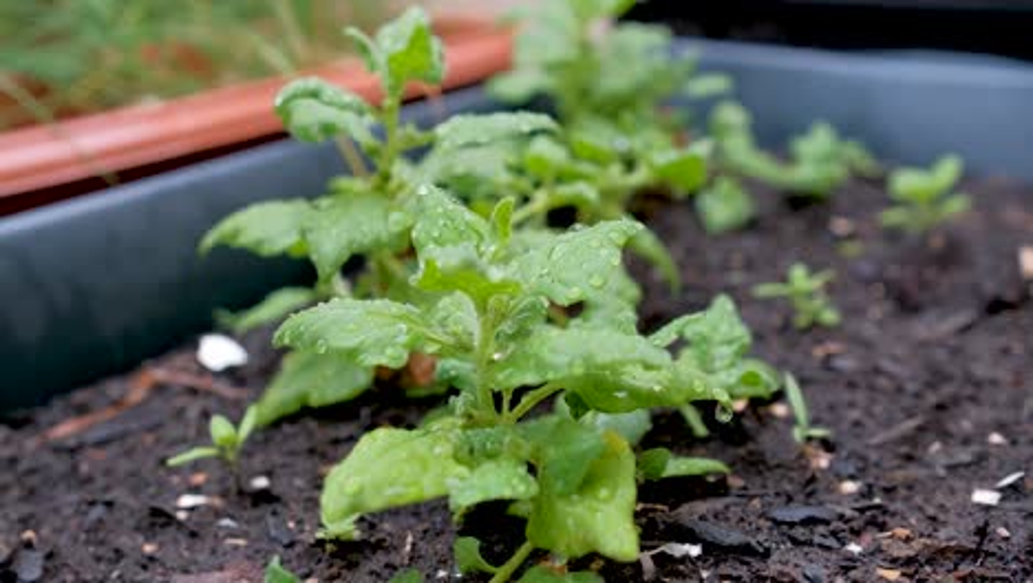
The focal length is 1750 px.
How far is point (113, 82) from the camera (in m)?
0.56
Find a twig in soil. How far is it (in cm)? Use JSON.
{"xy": [140, 396], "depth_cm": 47.5}
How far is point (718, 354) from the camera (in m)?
0.41
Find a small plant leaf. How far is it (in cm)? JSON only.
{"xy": [358, 332], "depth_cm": 34.1}
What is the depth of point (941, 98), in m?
0.63
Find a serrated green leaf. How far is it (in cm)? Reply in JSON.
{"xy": [597, 367], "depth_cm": 32.8}
